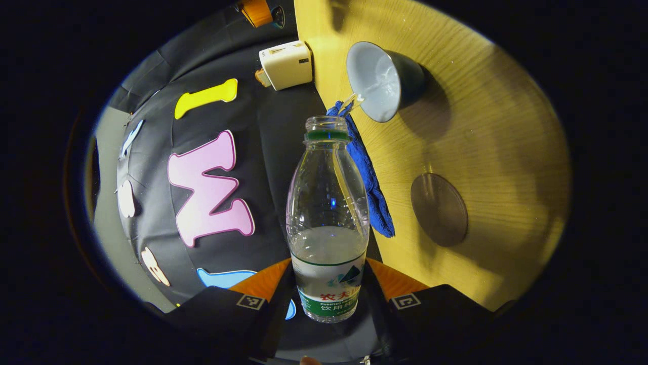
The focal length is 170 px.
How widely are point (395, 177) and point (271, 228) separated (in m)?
0.345

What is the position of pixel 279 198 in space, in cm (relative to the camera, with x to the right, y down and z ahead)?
(-12.1, 4.4, 43.2)

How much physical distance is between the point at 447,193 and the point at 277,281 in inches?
7.14

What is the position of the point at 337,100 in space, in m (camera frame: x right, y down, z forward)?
(0.035, -0.247, 0.366)

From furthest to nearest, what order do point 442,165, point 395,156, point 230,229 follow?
point 230,229, point 395,156, point 442,165

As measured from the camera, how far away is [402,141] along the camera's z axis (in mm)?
187

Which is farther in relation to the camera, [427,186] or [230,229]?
[230,229]

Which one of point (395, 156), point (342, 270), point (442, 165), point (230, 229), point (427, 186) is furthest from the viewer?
point (230, 229)

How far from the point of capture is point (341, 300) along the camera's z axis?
0.325 feet

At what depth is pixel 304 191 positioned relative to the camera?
0.327ft

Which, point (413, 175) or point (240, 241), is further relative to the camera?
point (240, 241)

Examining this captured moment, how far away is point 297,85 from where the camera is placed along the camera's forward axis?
0.492 metres

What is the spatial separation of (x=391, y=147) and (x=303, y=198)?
0.184m

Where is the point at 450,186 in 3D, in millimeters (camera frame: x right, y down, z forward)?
(127, 3, 127)

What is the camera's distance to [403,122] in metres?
0.166

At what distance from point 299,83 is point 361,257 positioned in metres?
0.615

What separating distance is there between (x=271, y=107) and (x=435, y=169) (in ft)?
1.662

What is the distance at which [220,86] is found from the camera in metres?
0.427

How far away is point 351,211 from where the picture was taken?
99 mm

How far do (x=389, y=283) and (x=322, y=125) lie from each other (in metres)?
0.131

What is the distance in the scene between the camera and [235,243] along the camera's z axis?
1.269ft

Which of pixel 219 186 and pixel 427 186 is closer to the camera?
pixel 427 186

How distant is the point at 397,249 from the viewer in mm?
326
